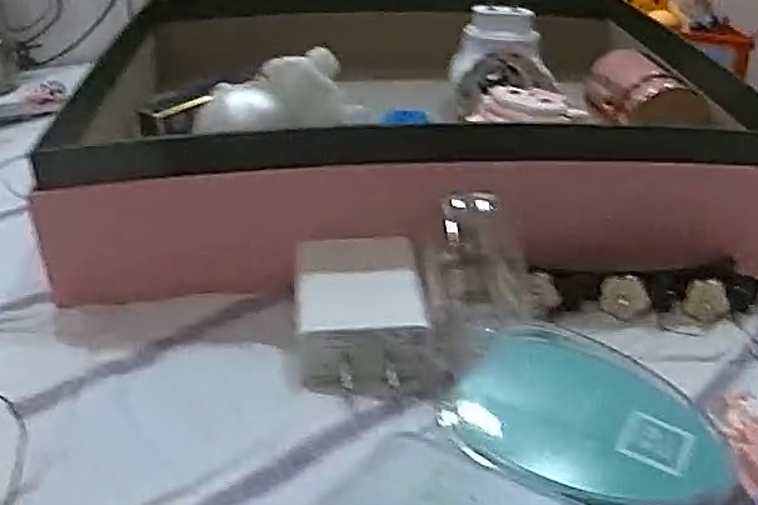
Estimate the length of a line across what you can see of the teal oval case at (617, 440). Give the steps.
True span ≈ 6.8 cm
Endpoints: (473, 366), (729, 497)
Apparent span = √((729 − 473)² + (497 − 366)²) = 288 px
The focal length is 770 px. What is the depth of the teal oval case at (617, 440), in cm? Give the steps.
Depth = focal length × true span ÷ apparent span = 770 × 6.8 ÷ 288 = 18.2 cm
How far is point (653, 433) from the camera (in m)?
0.17
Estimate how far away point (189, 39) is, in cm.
41.6
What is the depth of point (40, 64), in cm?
132.9
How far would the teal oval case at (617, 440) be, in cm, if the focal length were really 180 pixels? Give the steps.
Depth = focal length × true span ÷ apparent span = 180 × 6.8 ÷ 288 = 4.2 cm
